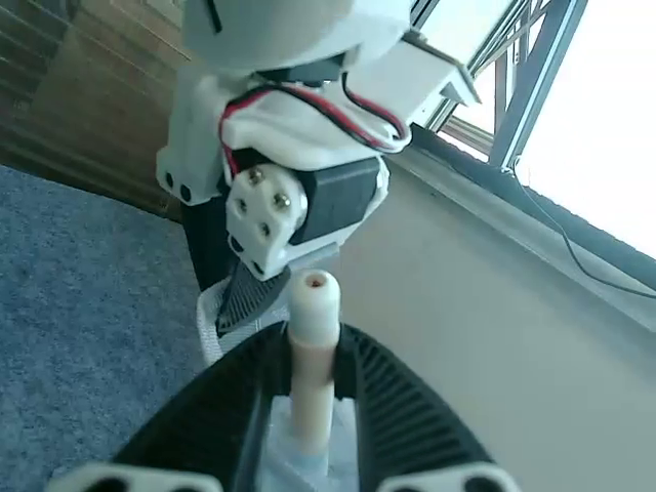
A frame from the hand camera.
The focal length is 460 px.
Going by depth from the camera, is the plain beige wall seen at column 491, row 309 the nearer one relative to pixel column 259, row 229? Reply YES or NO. NO.
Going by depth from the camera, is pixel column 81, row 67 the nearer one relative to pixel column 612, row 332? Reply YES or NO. NO.
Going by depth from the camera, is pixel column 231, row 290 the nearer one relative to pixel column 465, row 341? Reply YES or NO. YES.
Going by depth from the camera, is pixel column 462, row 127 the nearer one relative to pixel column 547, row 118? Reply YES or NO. NO.
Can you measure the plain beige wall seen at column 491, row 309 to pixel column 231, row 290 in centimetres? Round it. 39 cm.
